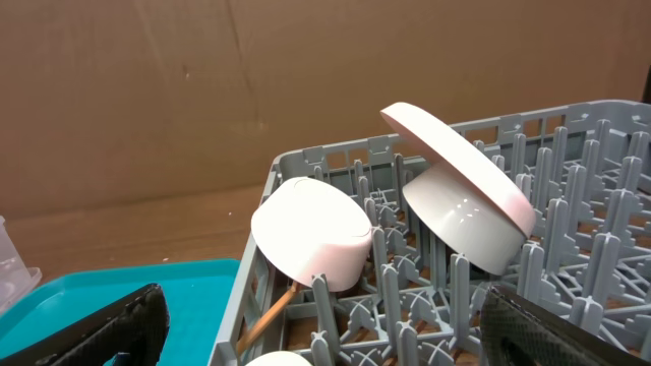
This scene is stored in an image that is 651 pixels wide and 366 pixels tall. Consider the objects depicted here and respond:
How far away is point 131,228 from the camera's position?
1.873 ft

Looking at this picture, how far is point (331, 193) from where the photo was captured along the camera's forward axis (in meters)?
0.323

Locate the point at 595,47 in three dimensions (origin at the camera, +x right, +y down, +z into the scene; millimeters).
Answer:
(434, -214, 520)

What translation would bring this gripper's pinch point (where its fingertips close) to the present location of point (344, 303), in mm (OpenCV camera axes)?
(21, 80, 215)

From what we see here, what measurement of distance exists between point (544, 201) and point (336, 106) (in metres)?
0.341

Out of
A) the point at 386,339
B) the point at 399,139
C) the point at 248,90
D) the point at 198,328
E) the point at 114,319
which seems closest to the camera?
the point at 114,319

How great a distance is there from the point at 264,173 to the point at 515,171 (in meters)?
0.420

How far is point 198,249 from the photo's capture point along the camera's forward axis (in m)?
0.474

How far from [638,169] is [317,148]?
1.157ft

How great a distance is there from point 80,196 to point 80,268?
260 mm

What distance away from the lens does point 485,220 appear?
25.6 cm

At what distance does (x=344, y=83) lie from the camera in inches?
21.97

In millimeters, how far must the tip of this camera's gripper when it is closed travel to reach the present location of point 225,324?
136

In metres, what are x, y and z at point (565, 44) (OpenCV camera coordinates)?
(0.386, -0.219, 0.520)

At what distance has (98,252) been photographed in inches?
20.23

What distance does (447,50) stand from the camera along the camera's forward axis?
1.735 ft

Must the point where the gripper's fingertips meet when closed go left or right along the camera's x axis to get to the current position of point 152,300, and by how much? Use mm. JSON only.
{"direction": "left", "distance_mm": 45}

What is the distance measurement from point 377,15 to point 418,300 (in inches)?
16.82

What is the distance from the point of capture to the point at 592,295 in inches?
9.70

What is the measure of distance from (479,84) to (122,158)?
26.13 inches

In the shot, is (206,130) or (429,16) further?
(206,130)

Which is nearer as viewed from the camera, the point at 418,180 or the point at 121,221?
the point at 418,180

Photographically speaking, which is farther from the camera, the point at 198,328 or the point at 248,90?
the point at 248,90

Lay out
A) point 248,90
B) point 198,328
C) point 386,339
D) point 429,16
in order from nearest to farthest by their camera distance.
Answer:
point 386,339, point 198,328, point 429,16, point 248,90

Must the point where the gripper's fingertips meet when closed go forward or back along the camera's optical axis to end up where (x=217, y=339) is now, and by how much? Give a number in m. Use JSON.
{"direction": "forward", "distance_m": 0.100}

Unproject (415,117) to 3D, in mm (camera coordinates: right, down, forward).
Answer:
(79, -54, 279)

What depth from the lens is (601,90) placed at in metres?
0.548
